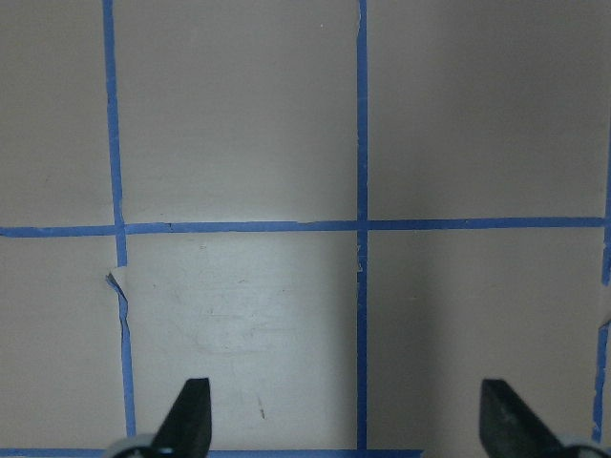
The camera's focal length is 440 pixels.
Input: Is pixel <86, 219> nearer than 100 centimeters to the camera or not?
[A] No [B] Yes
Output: B
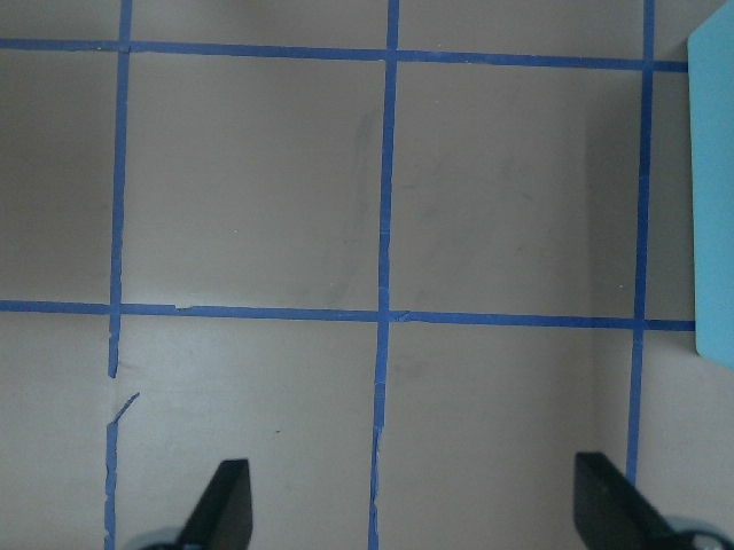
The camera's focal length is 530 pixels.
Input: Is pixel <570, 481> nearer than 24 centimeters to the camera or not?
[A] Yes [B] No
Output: B
